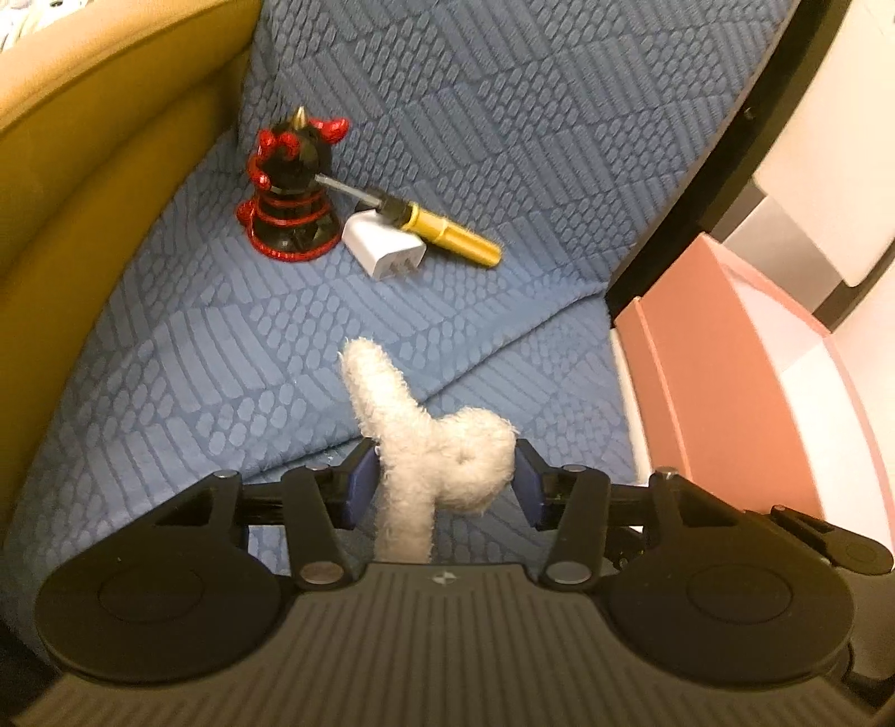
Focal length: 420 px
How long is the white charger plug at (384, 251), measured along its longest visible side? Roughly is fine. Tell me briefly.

60 millimeters.

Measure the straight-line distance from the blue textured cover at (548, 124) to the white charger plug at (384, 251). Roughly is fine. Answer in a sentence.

That's roughly 158 millimeters.

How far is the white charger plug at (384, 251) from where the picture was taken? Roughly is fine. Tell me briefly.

About 276 millimeters.

